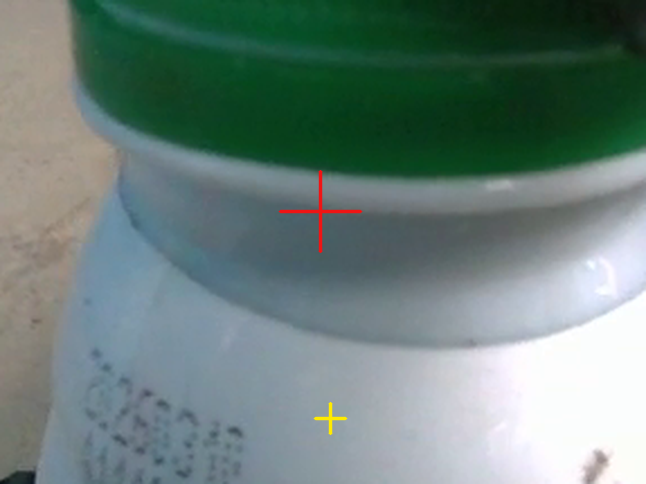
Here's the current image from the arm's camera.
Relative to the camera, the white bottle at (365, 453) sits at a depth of 46 millimeters.
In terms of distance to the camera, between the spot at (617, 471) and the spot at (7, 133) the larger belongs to the spot at (7, 133).
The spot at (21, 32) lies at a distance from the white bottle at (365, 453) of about 579 millimeters.
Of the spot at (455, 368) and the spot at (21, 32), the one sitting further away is the spot at (21, 32).
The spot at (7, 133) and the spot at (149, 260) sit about 434 millimeters from each other.
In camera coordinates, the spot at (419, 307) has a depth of 45 millimeters.
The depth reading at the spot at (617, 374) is 50 millimeters.
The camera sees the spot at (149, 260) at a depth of 51 millimeters.
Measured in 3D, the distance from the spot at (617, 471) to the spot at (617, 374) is 6 millimeters.
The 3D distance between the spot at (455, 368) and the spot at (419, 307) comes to 4 millimeters.
